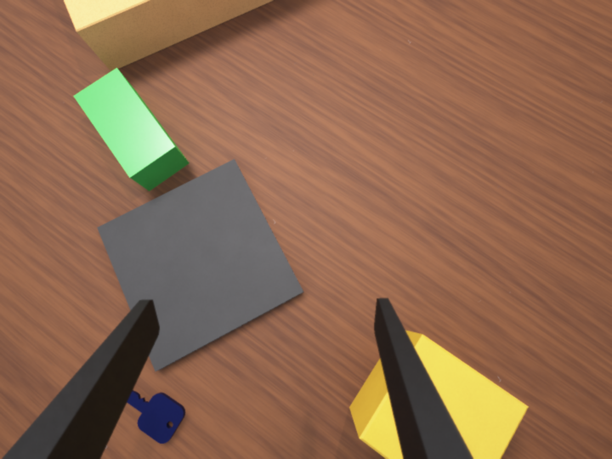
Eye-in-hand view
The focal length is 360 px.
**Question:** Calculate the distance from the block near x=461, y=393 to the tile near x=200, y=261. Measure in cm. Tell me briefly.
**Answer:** 17.0 centimeters

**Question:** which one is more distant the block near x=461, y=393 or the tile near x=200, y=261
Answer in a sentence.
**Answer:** The tile lies farther out.

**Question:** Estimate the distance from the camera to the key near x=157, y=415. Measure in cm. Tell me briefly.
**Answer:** Close to 22.3 centimeters.

